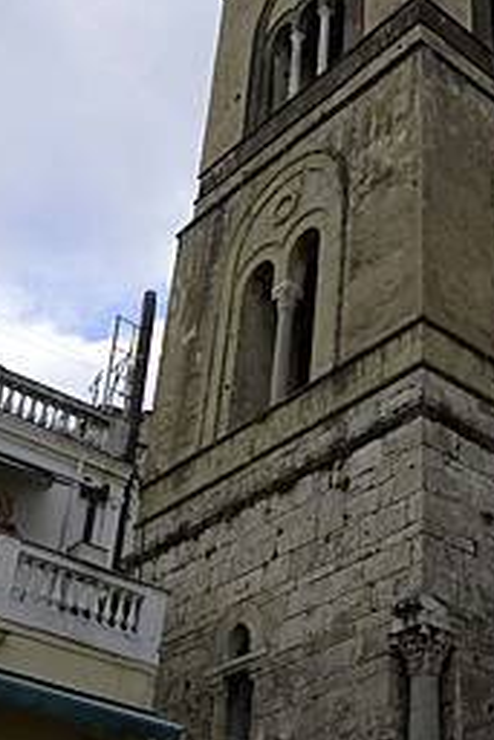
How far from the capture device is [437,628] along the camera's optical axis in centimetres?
1130

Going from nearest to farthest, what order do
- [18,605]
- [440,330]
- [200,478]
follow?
[18,605] → [440,330] → [200,478]

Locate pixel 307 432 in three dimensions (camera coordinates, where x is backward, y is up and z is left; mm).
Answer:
(-14480, -762, -752)

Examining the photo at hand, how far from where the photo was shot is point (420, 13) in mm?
17169

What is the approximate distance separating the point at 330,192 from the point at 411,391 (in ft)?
15.8

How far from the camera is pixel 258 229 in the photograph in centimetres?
1833

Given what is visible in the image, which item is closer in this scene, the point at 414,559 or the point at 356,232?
the point at 414,559

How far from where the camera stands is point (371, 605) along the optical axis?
1212 centimetres

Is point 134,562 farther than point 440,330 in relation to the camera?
Yes

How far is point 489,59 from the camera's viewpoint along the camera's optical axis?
1785 cm

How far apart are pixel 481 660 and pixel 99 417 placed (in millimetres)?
6673

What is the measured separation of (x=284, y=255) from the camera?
1734cm

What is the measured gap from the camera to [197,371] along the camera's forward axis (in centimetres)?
1780

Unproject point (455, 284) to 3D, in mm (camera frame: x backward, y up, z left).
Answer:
(-14500, 1061, -2585)

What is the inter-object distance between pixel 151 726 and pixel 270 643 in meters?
2.79

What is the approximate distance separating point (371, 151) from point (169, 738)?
8.85m

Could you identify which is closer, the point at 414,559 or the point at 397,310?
the point at 414,559

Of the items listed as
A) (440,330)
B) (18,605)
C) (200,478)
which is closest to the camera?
(18,605)

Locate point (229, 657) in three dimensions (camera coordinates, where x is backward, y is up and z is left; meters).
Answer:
(-13.89, -3.37, 0.19)

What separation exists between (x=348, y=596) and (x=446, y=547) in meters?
1.20

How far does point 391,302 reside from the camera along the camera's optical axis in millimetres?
14344

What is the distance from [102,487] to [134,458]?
1127 mm

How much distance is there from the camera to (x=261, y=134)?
19603mm
